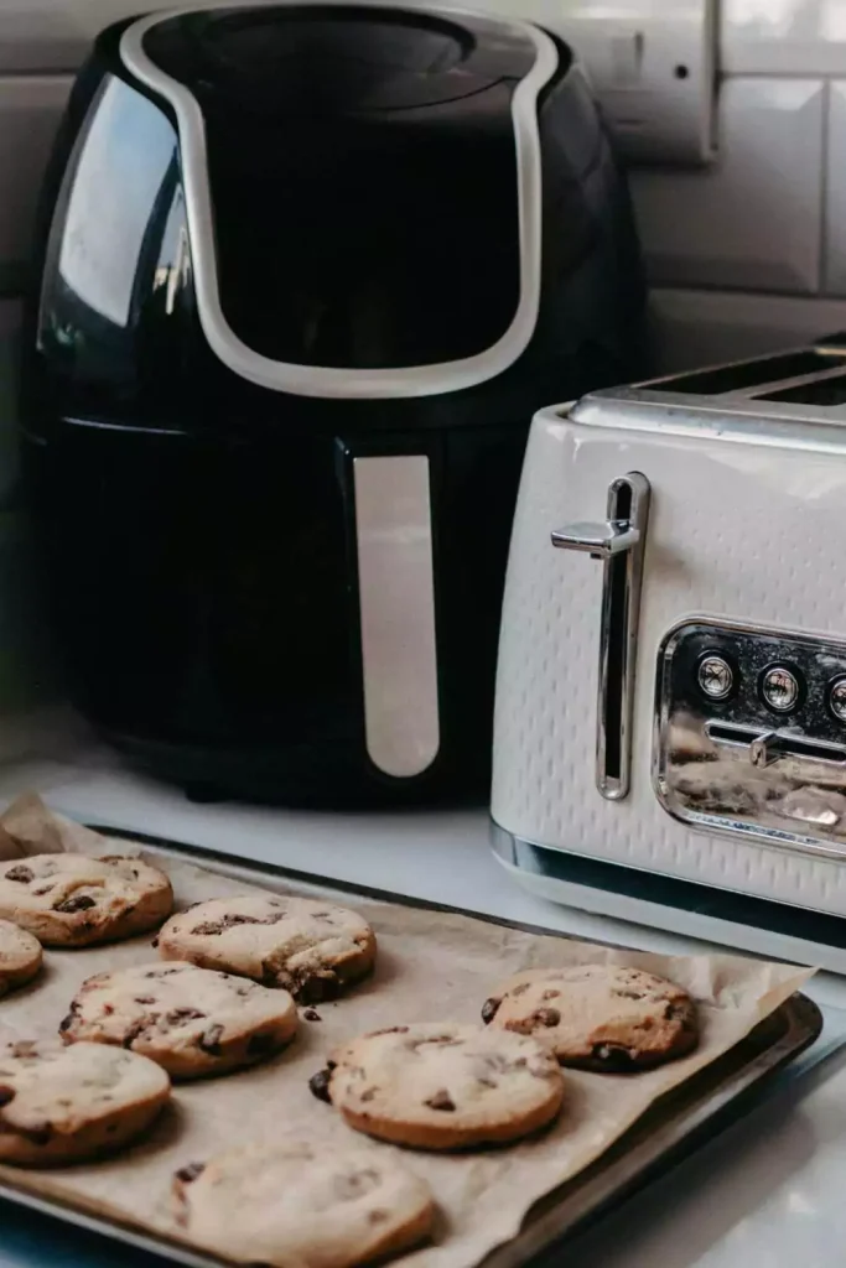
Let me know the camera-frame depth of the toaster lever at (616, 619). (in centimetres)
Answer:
Roughly 99.5 centimetres.
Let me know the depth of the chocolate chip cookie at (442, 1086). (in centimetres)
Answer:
Roughly 88.5 centimetres.
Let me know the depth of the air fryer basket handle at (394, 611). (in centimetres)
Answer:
Roughly 110.6 centimetres.
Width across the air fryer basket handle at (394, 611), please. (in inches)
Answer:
Roughly 1.1 inches.
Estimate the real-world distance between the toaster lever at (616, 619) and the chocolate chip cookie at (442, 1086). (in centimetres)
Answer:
Roughly 19.1 centimetres.
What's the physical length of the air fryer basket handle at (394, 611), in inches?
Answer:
Roughly 4.9 inches.
